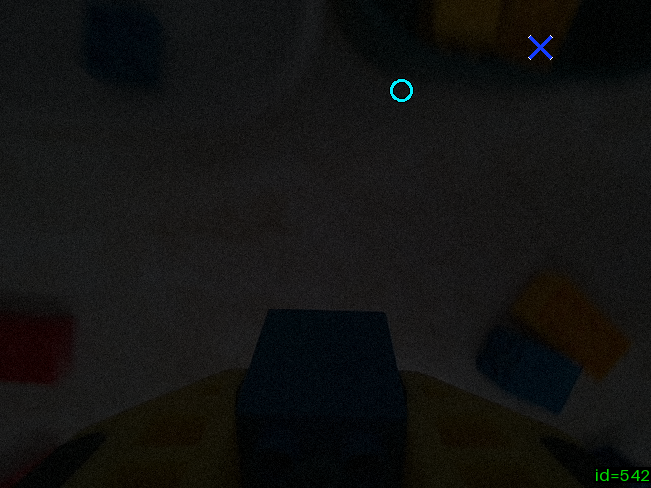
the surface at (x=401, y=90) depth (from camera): 0.226 metres
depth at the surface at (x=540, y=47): 0.207 metres
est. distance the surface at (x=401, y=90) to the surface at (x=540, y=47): 0.074 metres
